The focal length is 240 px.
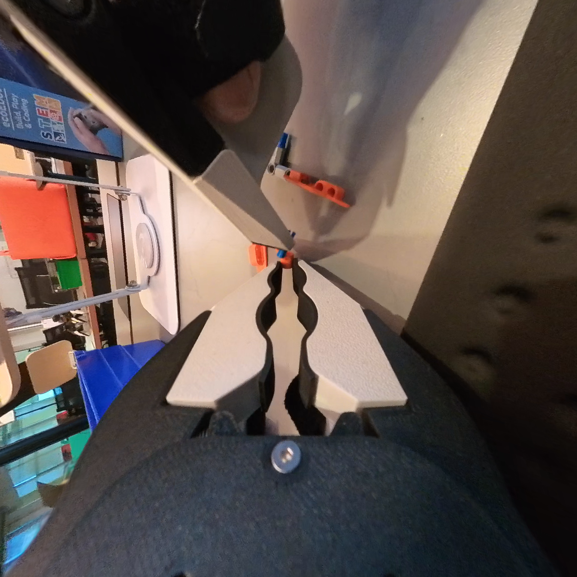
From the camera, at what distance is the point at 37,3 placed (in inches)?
1.51

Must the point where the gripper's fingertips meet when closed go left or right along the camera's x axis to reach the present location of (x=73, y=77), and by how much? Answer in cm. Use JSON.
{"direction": "left", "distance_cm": 4.6}

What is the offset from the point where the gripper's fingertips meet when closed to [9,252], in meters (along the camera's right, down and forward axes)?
(-1.499, -0.176, 1.148)

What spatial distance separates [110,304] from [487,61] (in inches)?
83.40

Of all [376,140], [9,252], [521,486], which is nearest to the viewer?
[521,486]

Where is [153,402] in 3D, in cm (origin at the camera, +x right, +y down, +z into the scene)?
(-3.5, 3.0, 6.3)

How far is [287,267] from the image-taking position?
0.142m

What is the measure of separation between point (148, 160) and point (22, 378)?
6.788 ft

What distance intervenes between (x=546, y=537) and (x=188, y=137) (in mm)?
154

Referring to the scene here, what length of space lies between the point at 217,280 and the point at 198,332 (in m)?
0.152

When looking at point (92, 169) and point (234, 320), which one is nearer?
point (234, 320)

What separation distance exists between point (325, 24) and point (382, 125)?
6.1 centimetres

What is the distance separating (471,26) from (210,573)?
6.14 inches

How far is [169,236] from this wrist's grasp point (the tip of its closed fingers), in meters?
0.199

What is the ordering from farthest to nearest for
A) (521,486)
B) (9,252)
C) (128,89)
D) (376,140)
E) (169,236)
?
(9,252) > (169,236) > (376,140) > (521,486) > (128,89)

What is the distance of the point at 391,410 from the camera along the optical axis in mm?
62

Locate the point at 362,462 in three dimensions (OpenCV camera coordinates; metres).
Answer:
(0.015, 0.035, 0.048)

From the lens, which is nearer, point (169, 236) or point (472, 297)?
point (472, 297)

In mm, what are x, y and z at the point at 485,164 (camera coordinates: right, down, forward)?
(59, -37, 73)

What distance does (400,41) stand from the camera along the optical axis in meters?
0.096

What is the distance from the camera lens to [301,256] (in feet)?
0.494

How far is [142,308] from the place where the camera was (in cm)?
43.6

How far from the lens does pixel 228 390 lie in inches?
2.57

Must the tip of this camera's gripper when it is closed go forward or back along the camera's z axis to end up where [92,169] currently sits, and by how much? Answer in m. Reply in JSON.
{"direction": "forward", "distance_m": 1.175}

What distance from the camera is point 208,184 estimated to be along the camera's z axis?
0.074 meters

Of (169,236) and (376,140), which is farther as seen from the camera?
(169,236)

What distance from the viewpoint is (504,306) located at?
0.071 meters
